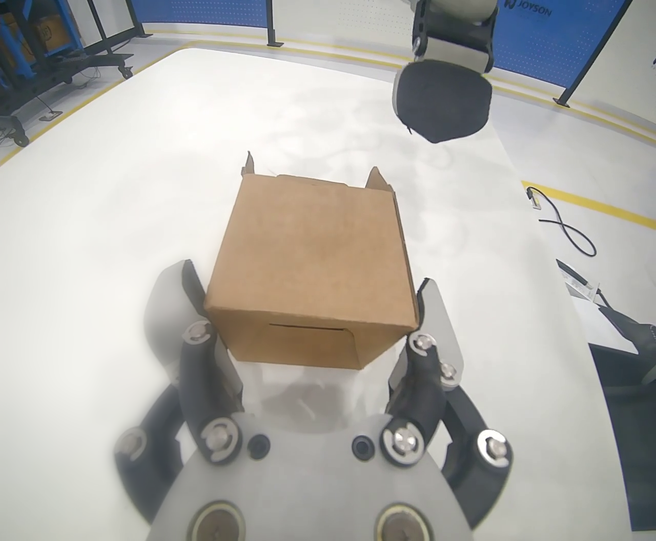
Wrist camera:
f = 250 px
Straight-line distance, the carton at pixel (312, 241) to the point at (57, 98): 271.9 cm.
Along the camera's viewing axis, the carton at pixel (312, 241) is 10.9 cm out.
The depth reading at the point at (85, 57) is 161.9 cm.
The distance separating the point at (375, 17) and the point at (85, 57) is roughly 241.0 cm.
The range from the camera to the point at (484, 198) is 28.1 cm.
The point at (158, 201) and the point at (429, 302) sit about 24.0 cm from each other.
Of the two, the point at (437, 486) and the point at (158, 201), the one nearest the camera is the point at (437, 486).
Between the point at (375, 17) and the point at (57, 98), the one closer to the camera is the point at (57, 98).
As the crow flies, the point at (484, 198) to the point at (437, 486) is 32.0 cm.
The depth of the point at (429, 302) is 10.6 cm.
